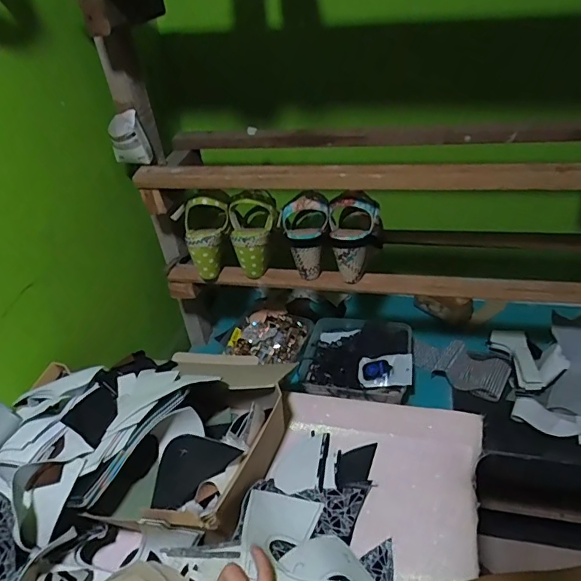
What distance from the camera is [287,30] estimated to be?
95.3 cm

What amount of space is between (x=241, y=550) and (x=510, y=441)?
51.0 centimetres

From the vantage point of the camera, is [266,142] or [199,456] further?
[266,142]

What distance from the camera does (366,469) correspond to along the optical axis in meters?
0.658

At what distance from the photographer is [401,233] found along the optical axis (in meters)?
0.930

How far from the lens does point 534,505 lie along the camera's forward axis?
1.096m

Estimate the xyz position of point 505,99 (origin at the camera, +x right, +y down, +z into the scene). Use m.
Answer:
(0.375, -0.333, 0.830)

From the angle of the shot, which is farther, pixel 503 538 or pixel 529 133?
pixel 503 538

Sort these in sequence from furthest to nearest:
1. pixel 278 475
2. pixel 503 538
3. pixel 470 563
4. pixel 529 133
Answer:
pixel 503 538, pixel 529 133, pixel 278 475, pixel 470 563

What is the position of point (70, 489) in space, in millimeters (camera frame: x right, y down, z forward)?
(-235, 212, 508)

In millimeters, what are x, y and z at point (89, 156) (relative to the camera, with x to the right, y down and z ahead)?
(-336, -224, 794)

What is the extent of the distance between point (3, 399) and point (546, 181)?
795 mm

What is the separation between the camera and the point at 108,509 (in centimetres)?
55.1

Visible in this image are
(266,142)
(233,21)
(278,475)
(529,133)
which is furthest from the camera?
(233,21)

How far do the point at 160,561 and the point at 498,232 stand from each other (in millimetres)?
795

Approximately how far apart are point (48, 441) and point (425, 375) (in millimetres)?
675

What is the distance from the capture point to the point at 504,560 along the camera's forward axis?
1.244 metres

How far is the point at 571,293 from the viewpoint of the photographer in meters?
0.740

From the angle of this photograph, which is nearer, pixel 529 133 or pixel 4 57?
pixel 4 57

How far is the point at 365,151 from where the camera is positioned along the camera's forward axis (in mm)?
861

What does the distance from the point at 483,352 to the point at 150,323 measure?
2.227ft

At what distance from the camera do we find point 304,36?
0.958 meters

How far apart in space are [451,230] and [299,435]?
51.7 cm
